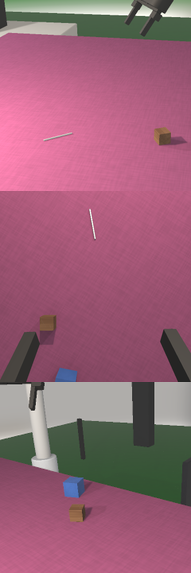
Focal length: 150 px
(1) Range to the cube at pixel 47,322 in inches?
Solution: 11.5
(2) dist pixel 124,371 to the cube at pixel 47,322 in inches?
Solution: 7.5
(3) Depth estimate for pixel 190,334, please. Answer in inches.
Solution: 13.0
(4) Depth estimate for pixel 119,331, please. Answer in inches.
Solution: 12.8
(5) I want to know how far pixel 51,244 is from the camera. Answer in inches.
Solution: 12.8
